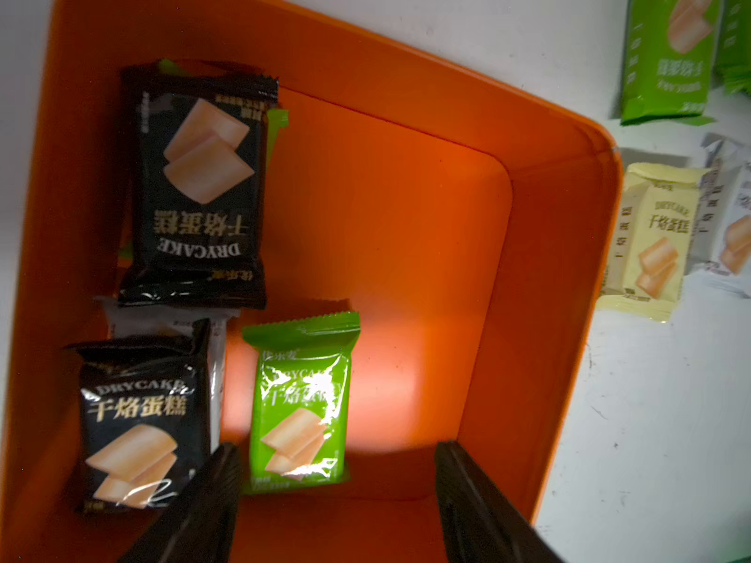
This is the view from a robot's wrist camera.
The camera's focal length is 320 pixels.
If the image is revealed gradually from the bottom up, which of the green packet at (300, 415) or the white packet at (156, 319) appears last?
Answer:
The white packet.
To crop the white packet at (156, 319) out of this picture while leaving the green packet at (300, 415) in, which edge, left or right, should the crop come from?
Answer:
Left.
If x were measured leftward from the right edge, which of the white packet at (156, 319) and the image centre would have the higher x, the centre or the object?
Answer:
The object.
